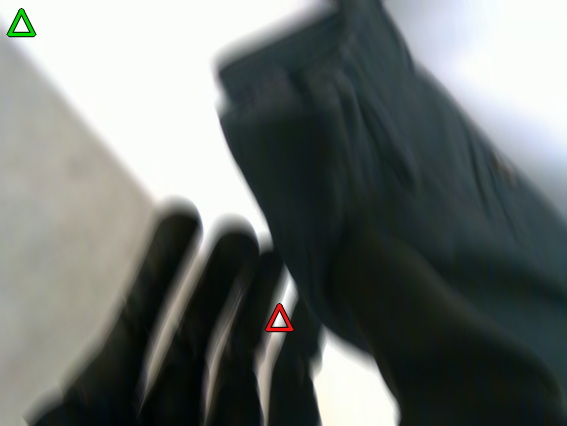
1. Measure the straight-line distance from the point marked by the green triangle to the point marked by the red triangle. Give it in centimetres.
70.6 centimetres
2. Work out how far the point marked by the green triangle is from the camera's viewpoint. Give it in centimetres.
52.0 centimetres
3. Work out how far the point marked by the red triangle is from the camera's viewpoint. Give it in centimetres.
80.3 centimetres
